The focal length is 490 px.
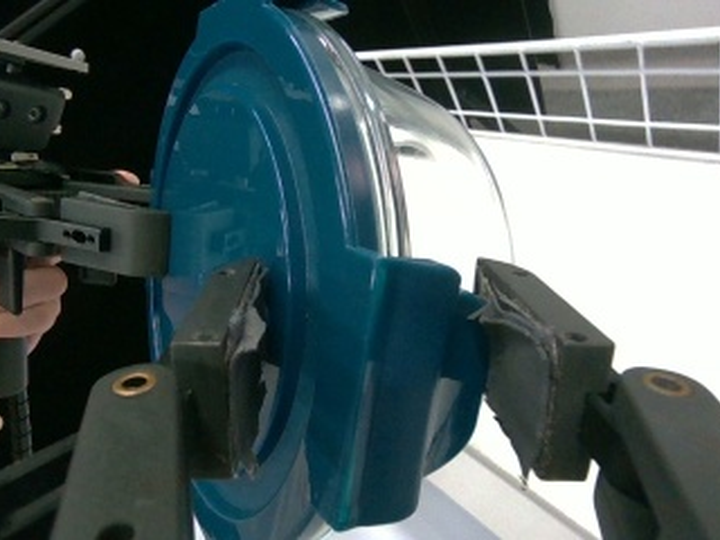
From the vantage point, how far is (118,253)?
0.162 m

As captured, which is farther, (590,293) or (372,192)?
(590,293)

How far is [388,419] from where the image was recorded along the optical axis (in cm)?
8.0

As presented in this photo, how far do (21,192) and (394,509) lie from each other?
17.4 cm

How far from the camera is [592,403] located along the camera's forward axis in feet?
0.230

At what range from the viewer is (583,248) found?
0.416 m

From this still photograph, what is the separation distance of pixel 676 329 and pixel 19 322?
404mm

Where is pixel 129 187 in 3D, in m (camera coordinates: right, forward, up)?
(-0.110, 0.225, 0.039)

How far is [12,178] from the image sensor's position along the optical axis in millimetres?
202

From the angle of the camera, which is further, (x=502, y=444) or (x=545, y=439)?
(x=502, y=444)

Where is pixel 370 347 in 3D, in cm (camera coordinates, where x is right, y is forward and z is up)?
(0.1, 7.7, -1.2)

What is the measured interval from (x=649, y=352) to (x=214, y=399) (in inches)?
14.26

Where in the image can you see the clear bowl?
(437, 169)

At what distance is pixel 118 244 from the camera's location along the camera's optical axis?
6.33 inches

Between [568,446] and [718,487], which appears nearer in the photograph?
[718,487]

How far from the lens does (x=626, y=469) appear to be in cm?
6.6

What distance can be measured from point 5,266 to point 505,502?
1.036ft

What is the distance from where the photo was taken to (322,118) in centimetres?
8.6
